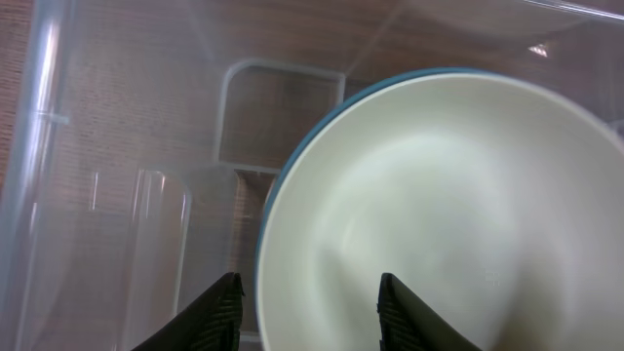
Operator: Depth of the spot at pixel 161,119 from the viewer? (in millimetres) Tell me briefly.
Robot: Looking through the camera, the spot at pixel 161,119 is about 196 millimetres away.
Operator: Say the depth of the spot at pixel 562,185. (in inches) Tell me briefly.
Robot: The estimated depth of the spot at pixel 562,185 from the camera is 6.7 inches.
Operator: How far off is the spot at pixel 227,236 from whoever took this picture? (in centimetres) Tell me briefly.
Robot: The distance between the lens and the spot at pixel 227,236 is 19.9 centimetres.
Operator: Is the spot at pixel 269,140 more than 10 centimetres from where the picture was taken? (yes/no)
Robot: Yes.
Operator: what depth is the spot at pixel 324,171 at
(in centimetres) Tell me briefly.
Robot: The spot at pixel 324,171 sits 16.6 centimetres from the camera.
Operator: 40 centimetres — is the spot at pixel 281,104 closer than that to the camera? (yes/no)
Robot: Yes.
